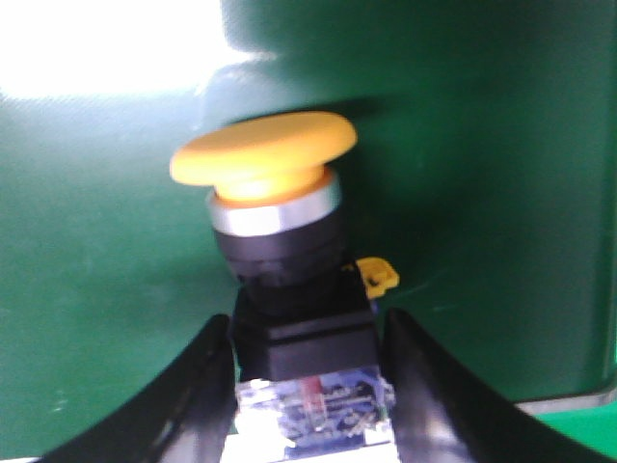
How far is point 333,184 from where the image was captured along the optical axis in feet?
0.309

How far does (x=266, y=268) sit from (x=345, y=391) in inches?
1.29

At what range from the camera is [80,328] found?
5.01 inches

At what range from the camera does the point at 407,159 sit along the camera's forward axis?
11.5cm

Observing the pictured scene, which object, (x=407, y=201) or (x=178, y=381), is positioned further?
(x=407, y=201)

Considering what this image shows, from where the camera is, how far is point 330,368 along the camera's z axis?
0.098 metres

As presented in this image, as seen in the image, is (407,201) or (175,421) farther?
(407,201)

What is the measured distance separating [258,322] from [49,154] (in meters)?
0.063

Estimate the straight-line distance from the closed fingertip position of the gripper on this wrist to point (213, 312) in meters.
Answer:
0.030

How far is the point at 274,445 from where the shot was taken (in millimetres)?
108

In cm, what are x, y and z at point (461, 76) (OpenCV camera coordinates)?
(3.4, -3.3, 10.7)

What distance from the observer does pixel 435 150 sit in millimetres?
114

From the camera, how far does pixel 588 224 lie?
122 millimetres

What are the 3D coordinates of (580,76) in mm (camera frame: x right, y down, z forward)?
(62, -33, 109)

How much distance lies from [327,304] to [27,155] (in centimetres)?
7.7

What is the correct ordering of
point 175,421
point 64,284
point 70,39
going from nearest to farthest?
point 175,421 → point 70,39 → point 64,284

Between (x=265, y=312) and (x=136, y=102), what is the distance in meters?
0.055

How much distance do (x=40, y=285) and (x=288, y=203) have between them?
0.255ft

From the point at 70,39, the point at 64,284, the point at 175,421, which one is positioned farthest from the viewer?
the point at 64,284

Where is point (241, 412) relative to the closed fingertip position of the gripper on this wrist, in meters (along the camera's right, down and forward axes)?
(-0.016, 0.010, -0.013)

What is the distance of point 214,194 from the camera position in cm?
9.7

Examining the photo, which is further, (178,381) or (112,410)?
(112,410)

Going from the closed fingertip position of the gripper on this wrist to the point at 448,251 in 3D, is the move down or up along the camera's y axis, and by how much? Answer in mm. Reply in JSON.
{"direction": "up", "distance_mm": 24}

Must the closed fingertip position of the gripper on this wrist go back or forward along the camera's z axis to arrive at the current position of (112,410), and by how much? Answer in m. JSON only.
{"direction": "forward", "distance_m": 0.021}

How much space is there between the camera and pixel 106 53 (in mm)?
103

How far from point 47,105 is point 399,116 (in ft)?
0.260

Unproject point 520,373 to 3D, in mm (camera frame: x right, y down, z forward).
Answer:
(60, 44, 138)
